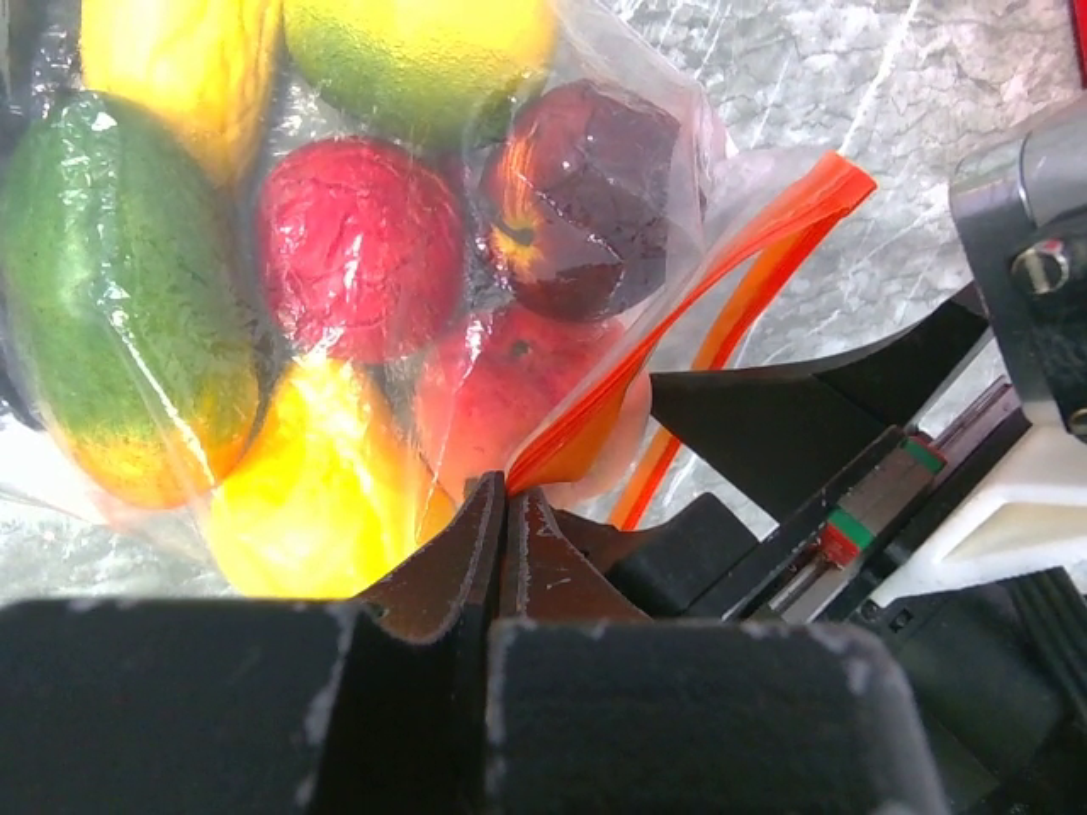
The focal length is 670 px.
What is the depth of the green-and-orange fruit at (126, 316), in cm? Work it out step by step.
Real size ≈ 12.1 cm
Edges: (69, 95), (175, 504)
Size in the image = √((175 - 69)² + (504 - 95)²) = 423 px
Depth = focal length · real size / size in the image = 670 · 12.1 / 423 = 19.2 cm
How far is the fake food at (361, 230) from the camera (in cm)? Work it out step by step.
Real size ≈ 7.1 cm
Edges: (356, 138), (369, 361)
Size in the image = √((369 - 356)² + (361 - 138)²) = 223 px
Depth = focal length · real size / size in the image = 670 · 7.1 / 223 = 21.3 cm
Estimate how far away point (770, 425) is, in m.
0.188
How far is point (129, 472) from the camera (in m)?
0.200
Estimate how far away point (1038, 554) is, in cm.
10.7
